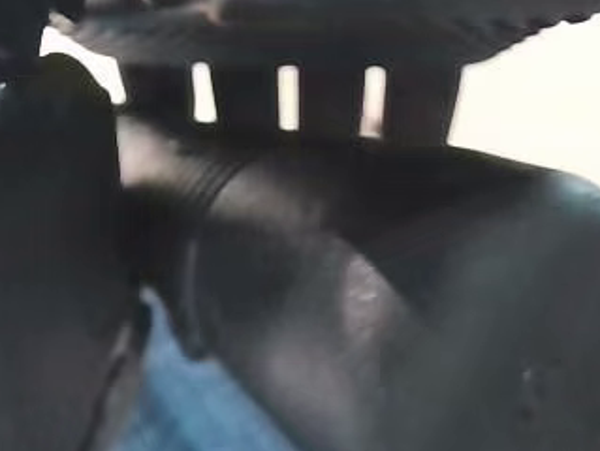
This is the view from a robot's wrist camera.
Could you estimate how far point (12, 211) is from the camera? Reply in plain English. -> 6.3 centimeters, roughly.
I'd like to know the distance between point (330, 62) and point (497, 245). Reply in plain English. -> My estimate is 3.3 centimeters.
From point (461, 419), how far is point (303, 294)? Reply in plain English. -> Around 2.2 centimeters, point to point.
